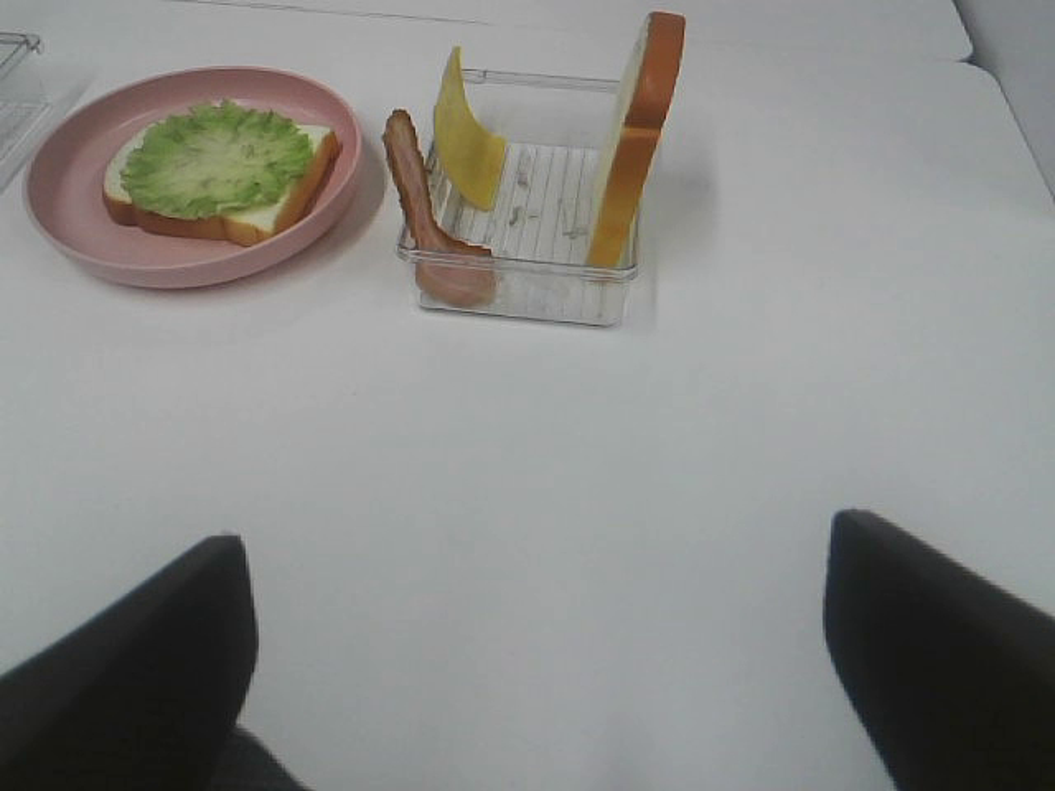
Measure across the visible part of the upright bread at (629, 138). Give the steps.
True span ≈ 2.3 cm
Endpoints: (613, 134), (656, 145)
Span in pixels = √((656 - 613)² + (145 - 134)²) = 44 px
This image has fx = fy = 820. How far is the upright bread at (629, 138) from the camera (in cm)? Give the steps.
Distance = focal length × true span / span in pixels = 820 × 2.3 / 44 = 42.9 cm
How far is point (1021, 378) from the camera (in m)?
0.457
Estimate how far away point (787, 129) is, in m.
0.604
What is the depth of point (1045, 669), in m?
0.077
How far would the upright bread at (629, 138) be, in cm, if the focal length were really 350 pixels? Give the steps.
Distance = focal length × true span / span in pixels = 350 × 2.3 / 44 = 18.3 cm
